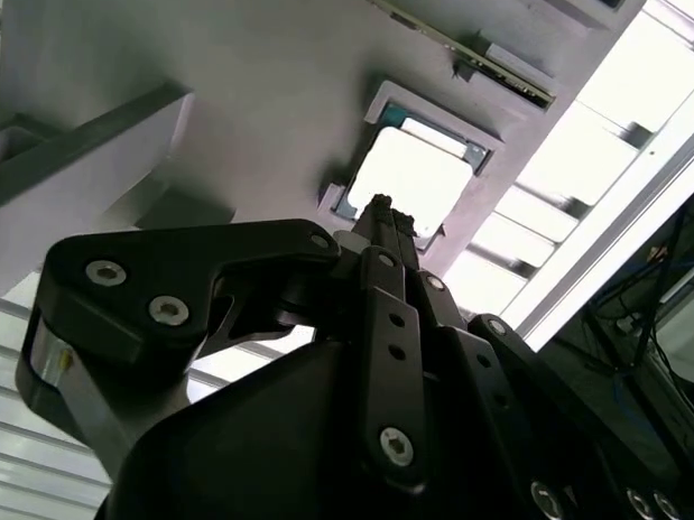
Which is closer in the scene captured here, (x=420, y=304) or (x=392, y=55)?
(x=420, y=304)

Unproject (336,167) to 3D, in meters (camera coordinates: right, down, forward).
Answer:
(-0.005, -0.042, 0.201)

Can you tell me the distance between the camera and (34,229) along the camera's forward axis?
10.8 centimetres

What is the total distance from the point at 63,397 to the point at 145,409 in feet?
0.07

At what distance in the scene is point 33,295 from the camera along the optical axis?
256mm

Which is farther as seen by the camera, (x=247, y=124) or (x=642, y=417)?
(x=642, y=417)

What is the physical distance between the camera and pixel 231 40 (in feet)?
0.57

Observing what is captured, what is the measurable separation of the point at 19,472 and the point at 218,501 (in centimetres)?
41.0

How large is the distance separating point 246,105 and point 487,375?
151mm

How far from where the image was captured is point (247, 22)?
0.561 ft

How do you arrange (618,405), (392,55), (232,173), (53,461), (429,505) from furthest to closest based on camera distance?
(618,405) > (53,461) > (232,173) > (392,55) > (429,505)

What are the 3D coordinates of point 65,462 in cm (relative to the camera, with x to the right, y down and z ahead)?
(-21.8, 15.7, 34.2)

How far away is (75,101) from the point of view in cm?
19.0

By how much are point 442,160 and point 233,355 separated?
174mm

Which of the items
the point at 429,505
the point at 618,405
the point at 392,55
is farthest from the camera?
the point at 618,405

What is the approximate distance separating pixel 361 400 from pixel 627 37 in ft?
0.61

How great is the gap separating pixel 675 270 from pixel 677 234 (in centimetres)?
10.4

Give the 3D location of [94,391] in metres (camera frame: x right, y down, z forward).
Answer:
(-0.039, 0.020, 0.068)

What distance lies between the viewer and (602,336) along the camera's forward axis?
1.05 metres

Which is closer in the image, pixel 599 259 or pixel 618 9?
pixel 618 9

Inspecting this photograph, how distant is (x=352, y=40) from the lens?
0.17 meters

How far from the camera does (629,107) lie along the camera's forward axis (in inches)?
7.37

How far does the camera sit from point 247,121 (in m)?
0.19
